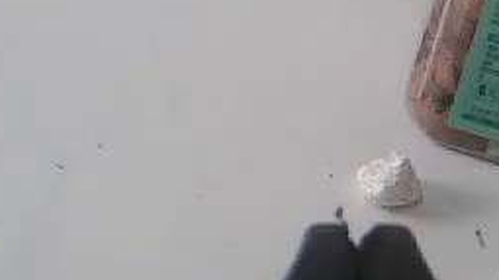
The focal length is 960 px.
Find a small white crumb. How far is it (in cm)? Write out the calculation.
Location: (390, 183)
Endpoints: (364, 195), (415, 174)
Span in the image = √((415 − 364)² + (195 − 174)²) = 55 px
True span ≈ 1.8 cm
Depth = focal length × true span / span in the image = 960 × 1.8 / 55 = 31.4 cm
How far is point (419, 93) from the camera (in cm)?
35.2
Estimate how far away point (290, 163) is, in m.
0.336
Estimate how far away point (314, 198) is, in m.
0.325
